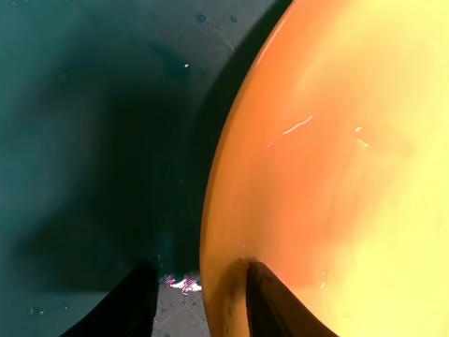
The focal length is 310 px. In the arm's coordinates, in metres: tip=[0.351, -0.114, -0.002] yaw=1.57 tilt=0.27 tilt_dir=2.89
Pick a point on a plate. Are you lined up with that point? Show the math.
Plate: pixel (350, 168)
Spot straight below the gripper: (198, 277)
Gap right in the picture ≈ 0.045 m
Gap up in the picture ≈ 0.035 m
Picture right, in the arm's axes = (cos(yaw), sin(yaw)) = (cos(1.57), sin(1.57)) = (0.001, 1.000)
Picture up, in the arm's axes = (-sin(yaw), cos(yaw)) = (-1.000, 0.001)
Move = gap right × picture right + gap up × picture up = 0.045 × (0.001, 1.000) + 0.035 × (-1.000, 0.001) = (-0.035, 0.045) m
Target = tip + move = (0.351, -0.114) + (-0.035, 0.045) = (0.316, -0.069) m
Length of the move = √((-0.035)² + 0.045²) = 0.057 m
Lined up (within 0.02 m)? 0.057 ≥ 0.02, so no
